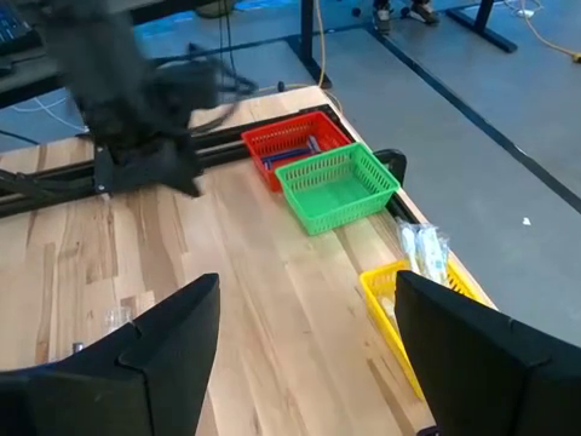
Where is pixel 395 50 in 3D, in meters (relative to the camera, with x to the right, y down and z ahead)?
(0.748, -1.200, 2.819)

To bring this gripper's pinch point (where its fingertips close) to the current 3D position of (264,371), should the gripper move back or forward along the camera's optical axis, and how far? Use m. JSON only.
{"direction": "forward", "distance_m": 0.334}

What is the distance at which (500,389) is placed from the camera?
2.57 inches

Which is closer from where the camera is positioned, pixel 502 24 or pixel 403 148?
pixel 403 148

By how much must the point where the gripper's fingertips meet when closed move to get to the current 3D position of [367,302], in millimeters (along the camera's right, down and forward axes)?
(91, 89, 393)

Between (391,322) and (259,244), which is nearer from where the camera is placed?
(391,322)

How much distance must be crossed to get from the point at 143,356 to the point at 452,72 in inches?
114.75

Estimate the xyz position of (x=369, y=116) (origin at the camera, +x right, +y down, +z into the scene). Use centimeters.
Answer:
(45.3, -57.9, 225.9)

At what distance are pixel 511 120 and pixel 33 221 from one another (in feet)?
7.746

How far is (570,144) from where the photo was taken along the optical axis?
2.060 meters

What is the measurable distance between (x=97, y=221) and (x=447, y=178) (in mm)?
1687

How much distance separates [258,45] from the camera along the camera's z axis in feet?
9.472

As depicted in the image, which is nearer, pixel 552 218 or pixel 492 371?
pixel 492 371

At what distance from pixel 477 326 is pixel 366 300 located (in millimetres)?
443

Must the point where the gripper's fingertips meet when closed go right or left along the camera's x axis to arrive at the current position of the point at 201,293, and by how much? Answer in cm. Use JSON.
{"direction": "left", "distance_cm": 2.6}

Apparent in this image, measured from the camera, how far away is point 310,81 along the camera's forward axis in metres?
2.505

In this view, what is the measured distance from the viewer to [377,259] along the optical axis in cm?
54.8

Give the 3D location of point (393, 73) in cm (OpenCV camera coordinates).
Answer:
(67.9, -95.1, 259.1)

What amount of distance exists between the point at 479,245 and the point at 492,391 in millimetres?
1730

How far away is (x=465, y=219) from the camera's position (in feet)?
5.651

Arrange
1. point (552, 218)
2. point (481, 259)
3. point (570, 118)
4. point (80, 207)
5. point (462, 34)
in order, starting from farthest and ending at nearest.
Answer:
point (462, 34) > point (570, 118) > point (552, 218) > point (481, 259) > point (80, 207)

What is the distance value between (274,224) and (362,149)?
0.184 meters

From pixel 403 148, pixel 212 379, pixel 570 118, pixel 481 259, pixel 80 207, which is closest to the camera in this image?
pixel 212 379

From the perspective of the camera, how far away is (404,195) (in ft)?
2.008

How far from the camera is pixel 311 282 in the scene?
20.60 inches

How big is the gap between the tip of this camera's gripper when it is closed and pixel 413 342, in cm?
3.0

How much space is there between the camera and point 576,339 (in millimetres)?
1348
